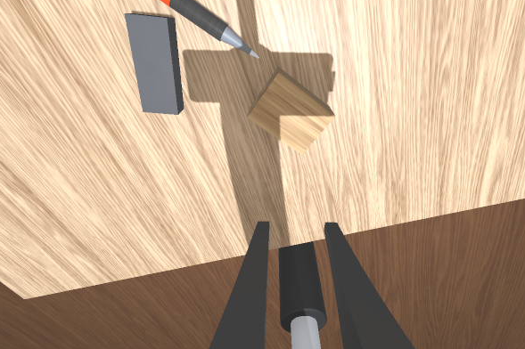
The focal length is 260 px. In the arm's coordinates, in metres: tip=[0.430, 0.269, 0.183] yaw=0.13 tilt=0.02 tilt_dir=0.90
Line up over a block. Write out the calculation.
Block: at (290, 111)
Spot straight below the gripper: (283, 107)
Error right in the image ≈ 0.007 m
Error up in the image ≈ -0.004 m
Image right, in the arm's axes = (cos(yaw), sin(yaw)) = (cos(0.13), sin(0.13)) = (0.992, 0.130)
Image up, in the arm's axes = (-sin(yaw), cos(yaw)) = (-0.130, 0.992)
Move = error right × image right + error up × image up = 0.007 × (0.992, 0.130) + (-0.004) × (-0.130, 0.992) = (0.007, -0.003) m
New position = tip + move = (0.430, 0.269) + (0.007, -0.003) = (0.437, 0.266) m
Length of the move = √(0.007² + (-0.003)²) = 0.008 m
Lined up before moving (within 0.02 m)? 0.008 < 0.02, so yes
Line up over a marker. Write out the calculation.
Marker: at (180, 3)
Spot straight below the gripper: (283, 107)
Error right in the image ≈ -0.092 m
Error up in the image ≈ 0.085 m
Image right, in the arm's axes = (cos(yaw), sin(yaw)) = (cos(0.13), sin(0.13)) = (0.992, 0.130)
Image up, in the arm's axes = (-sin(yaw), cos(yaw)) = (-0.130, 0.992)
Move = error right × image right + error up × image up = -0.092 × (0.992, 0.130) + 0.085 × (-0.130, 0.992) = (-0.102, 0.072) m
New position = tip + move = (0.430, 0.269) + (-0.102, 0.072) = (0.328, 0.341) m
Length of the move = √((-0.102)² + 0.072²) = 0.125 m
Lined up before moving (within 0.02 m)? 0.125 ≥ 0.02, so no
